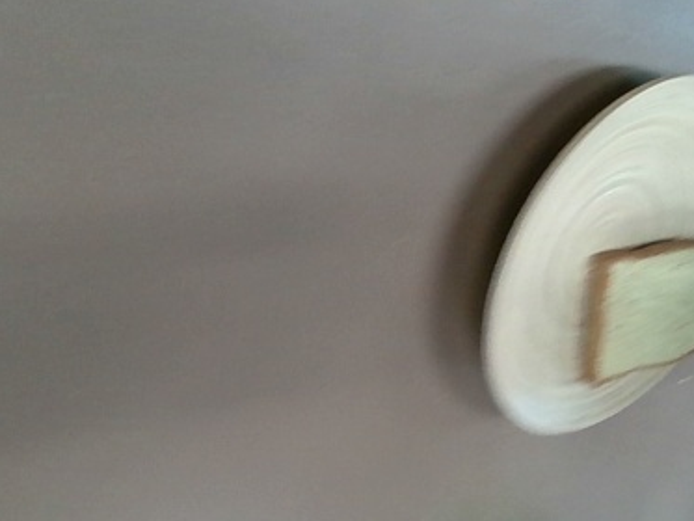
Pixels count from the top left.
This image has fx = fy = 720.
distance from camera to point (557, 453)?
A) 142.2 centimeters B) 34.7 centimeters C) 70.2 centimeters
C) 70.2 centimeters

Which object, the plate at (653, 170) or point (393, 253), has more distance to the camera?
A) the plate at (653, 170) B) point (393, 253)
A) the plate at (653, 170)

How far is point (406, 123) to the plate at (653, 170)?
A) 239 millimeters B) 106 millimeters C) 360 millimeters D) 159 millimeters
A) 239 millimeters

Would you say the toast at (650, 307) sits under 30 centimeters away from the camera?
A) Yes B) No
B) No

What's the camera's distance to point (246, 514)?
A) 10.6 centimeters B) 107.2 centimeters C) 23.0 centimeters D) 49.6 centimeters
D) 49.6 centimeters

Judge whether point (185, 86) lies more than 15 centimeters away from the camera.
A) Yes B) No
A) Yes

